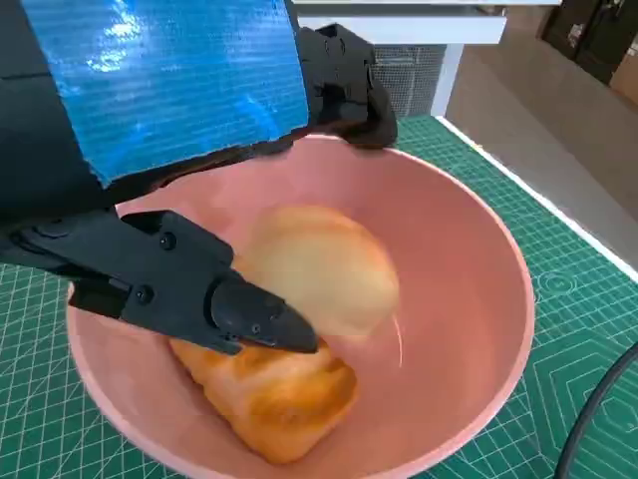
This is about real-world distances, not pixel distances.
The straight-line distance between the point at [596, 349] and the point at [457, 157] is 9.1 inches.
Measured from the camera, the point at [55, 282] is 11.0 inches away.
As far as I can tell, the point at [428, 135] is 17.7 inches from the camera.
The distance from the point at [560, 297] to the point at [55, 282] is 14.6 inches.
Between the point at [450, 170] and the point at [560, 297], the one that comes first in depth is the point at [560, 297].
